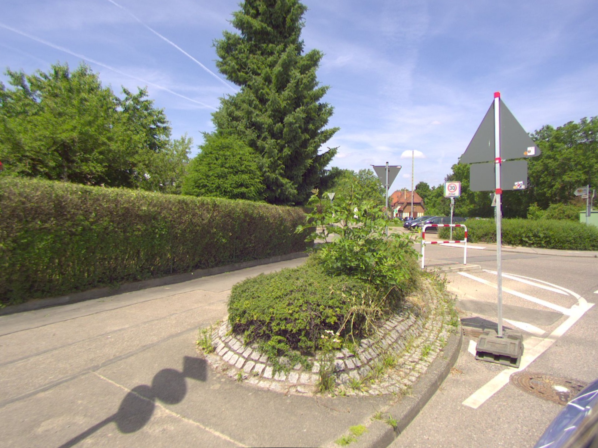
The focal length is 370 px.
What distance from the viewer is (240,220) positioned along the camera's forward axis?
29.5 ft

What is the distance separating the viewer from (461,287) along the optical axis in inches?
340

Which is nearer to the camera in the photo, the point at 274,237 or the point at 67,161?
the point at 274,237

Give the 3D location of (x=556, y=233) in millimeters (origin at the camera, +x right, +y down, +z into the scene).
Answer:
(13142, 456, 19644)

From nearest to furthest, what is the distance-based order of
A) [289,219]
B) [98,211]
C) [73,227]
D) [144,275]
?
[73,227] < [98,211] < [144,275] < [289,219]

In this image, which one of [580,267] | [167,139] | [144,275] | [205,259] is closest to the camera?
[144,275]

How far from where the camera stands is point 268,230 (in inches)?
405

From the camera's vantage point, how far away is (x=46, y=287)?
16.5 ft

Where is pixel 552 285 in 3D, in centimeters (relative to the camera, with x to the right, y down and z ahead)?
(605, 140, 920)

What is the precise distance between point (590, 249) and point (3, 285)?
2380 centimetres

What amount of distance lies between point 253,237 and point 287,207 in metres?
1.96

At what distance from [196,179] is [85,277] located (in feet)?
15.4

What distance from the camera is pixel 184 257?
7.50 m

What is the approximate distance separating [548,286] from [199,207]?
26.8ft

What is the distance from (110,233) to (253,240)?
4.24 m

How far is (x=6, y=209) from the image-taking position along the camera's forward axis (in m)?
4.53

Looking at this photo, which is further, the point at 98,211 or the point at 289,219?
the point at 289,219

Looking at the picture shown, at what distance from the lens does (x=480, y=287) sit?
867 centimetres

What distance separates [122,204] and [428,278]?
6.77 m

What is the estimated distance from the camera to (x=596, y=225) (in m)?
20.0

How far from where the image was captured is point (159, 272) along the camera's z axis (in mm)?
6888

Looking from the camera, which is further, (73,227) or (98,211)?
(98,211)

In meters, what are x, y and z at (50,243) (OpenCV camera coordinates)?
(-3.45, 0.26, 4.99)
